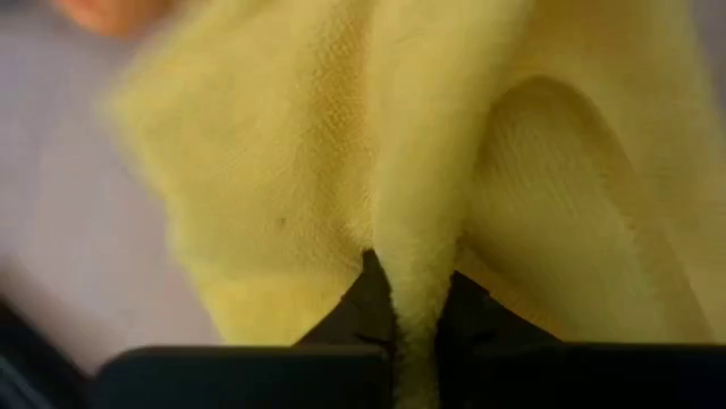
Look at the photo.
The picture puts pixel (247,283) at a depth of 14 cm.
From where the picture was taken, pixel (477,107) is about 10 cm away.
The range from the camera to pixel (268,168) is 12 cm.
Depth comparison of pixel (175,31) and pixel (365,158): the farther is pixel (175,31).
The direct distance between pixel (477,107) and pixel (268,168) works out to 7 cm.
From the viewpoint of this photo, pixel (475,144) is 10 cm away.
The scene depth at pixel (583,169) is 11 cm.
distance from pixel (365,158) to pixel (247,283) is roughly 7 cm
